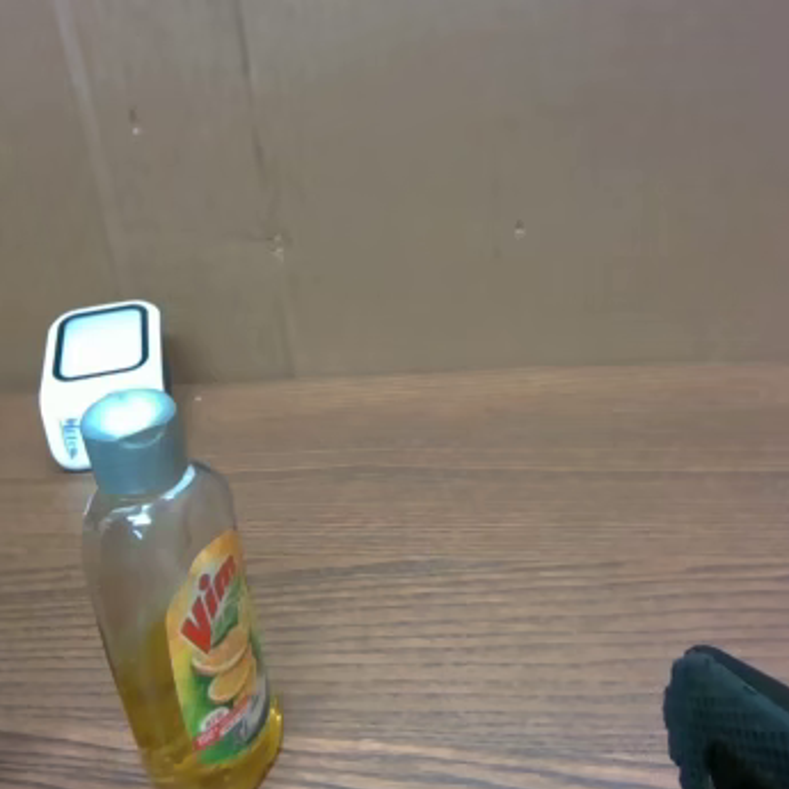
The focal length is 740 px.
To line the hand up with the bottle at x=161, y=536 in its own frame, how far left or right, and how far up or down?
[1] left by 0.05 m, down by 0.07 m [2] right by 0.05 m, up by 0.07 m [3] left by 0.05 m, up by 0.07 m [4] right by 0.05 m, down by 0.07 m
[1] left by 0.05 m, down by 0.07 m
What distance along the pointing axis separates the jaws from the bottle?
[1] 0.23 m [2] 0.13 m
[2] 0.13 m
